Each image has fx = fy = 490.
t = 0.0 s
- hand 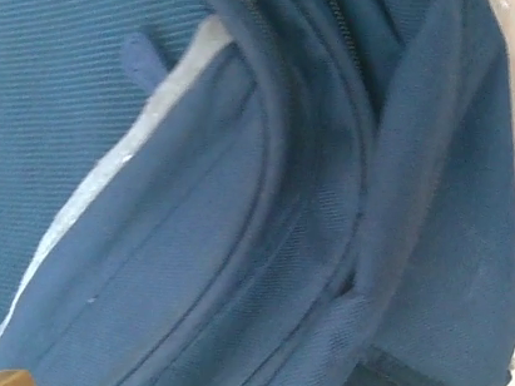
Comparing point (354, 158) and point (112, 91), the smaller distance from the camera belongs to point (354, 158).
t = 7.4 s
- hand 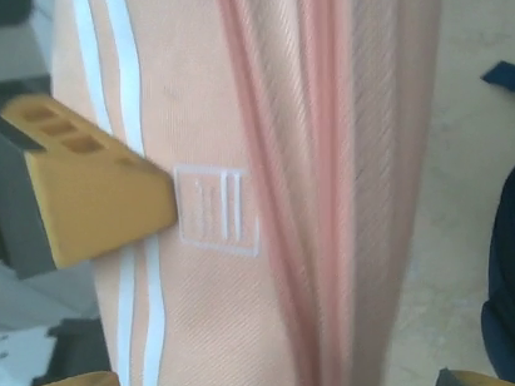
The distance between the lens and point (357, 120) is 9.7 centimetres.
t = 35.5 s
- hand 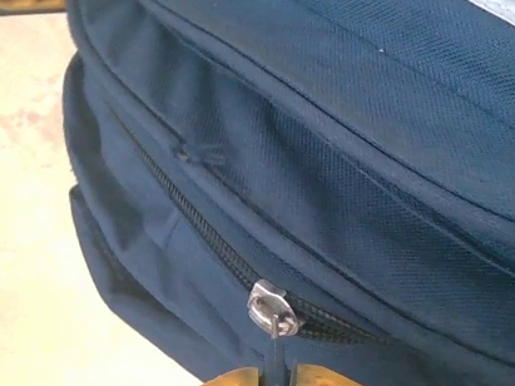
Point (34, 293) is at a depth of 32.7 centimetres.
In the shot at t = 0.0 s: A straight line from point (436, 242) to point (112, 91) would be 11.2 centimetres long.
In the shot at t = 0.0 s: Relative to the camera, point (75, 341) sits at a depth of 16.6 centimetres.
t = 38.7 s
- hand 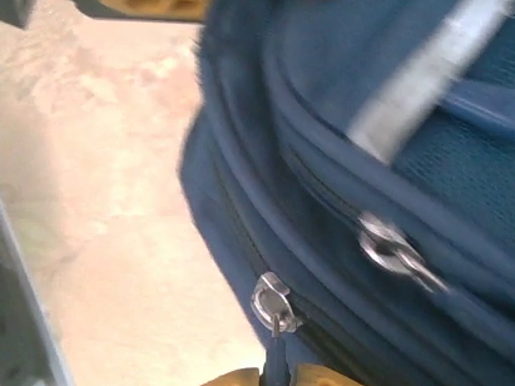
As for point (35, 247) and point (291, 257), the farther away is point (35, 247).
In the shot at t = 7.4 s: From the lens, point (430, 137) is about 48.5 centimetres away.
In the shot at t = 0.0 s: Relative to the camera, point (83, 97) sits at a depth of 16.8 centimetres.
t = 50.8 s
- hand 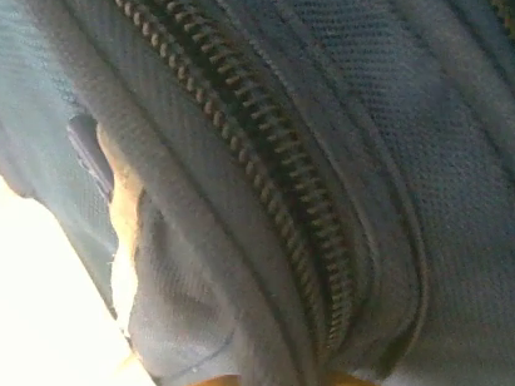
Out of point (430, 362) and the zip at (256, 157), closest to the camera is the zip at (256, 157).
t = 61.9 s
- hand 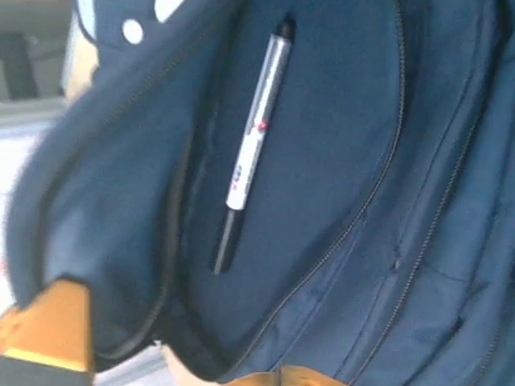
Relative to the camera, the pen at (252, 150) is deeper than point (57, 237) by 4.4 centimetres.
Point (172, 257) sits 30.5 centimetres from the camera.
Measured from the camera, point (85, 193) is 24.2 centimetres away.
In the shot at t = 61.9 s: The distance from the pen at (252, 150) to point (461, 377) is 15.8 centimetres.
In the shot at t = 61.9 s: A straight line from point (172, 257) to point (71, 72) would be 58.4 centimetres long.
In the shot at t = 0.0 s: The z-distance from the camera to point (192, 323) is 14.1 centimetres.
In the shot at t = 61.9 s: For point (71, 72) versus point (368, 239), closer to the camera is point (368, 239).
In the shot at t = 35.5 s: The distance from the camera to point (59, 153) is 36.1 centimetres.
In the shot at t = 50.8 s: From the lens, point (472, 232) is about 9.1 centimetres away.
